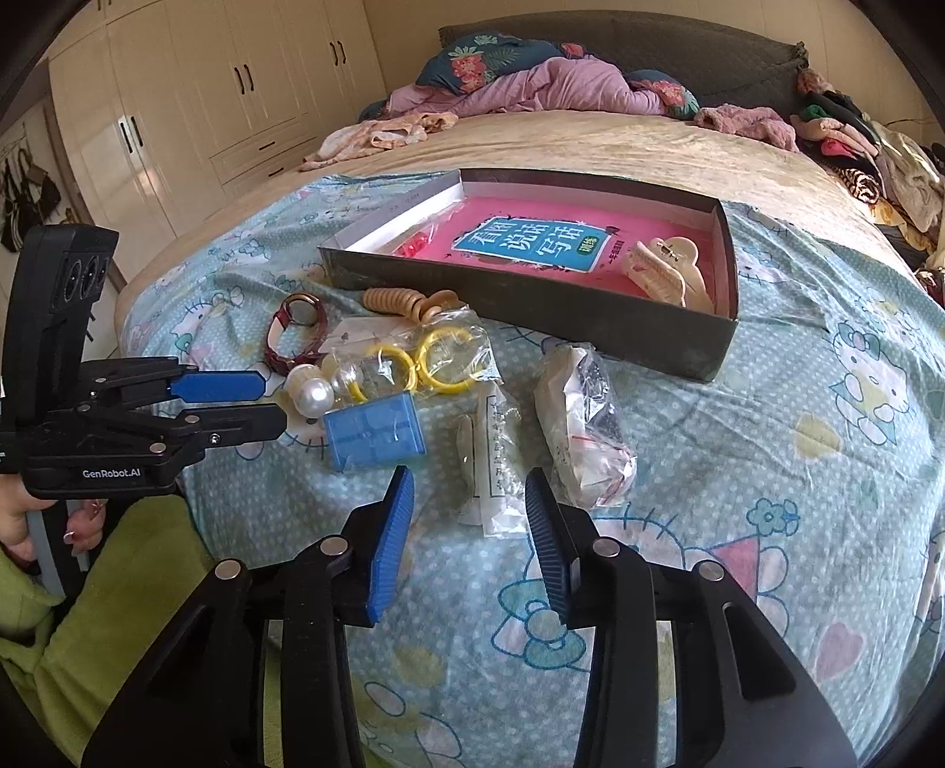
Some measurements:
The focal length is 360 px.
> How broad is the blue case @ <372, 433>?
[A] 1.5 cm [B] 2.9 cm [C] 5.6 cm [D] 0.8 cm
[B] 2.9 cm
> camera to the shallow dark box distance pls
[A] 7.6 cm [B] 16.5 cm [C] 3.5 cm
[B] 16.5 cm
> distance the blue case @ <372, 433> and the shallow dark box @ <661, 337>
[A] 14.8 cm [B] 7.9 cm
[A] 14.8 cm
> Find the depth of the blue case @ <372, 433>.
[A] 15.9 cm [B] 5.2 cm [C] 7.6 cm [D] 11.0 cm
[A] 15.9 cm
